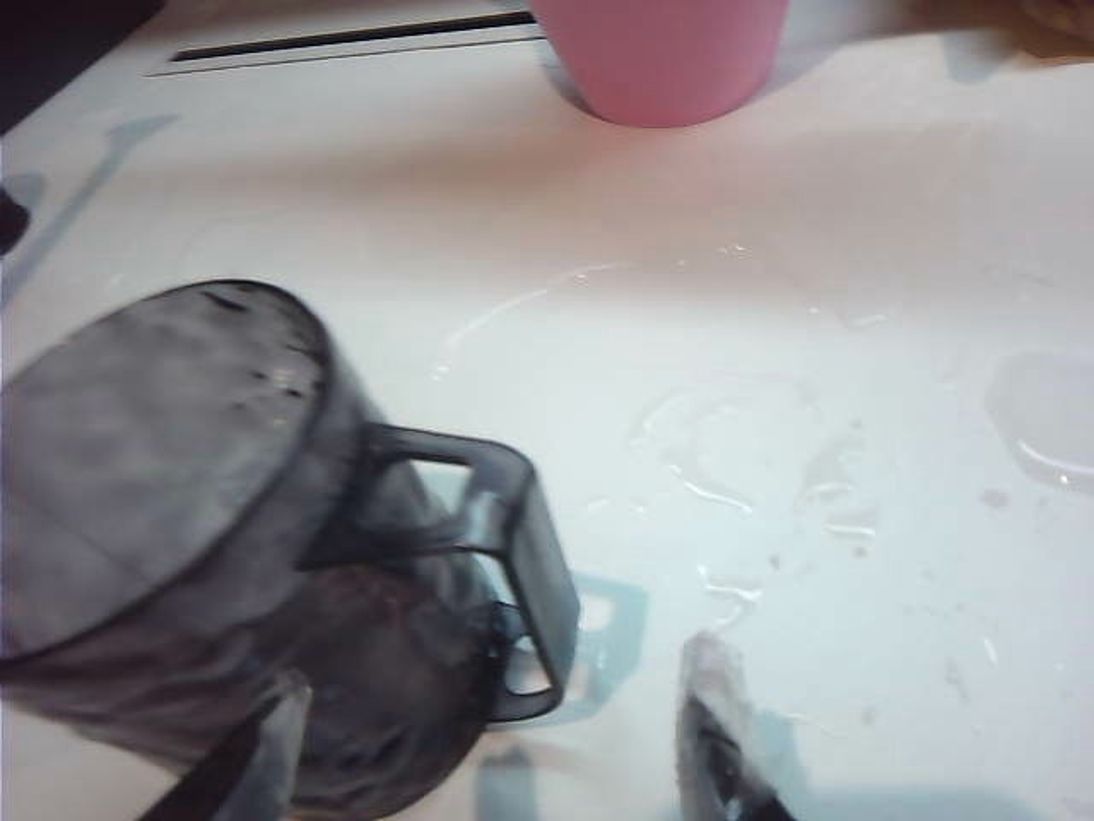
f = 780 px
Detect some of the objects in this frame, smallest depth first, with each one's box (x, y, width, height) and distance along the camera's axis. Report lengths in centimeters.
1. dark gray mug: [0, 281, 579, 538]; 15.1 cm
2. pink cup: [530, 0, 258, 127]; 29.7 cm

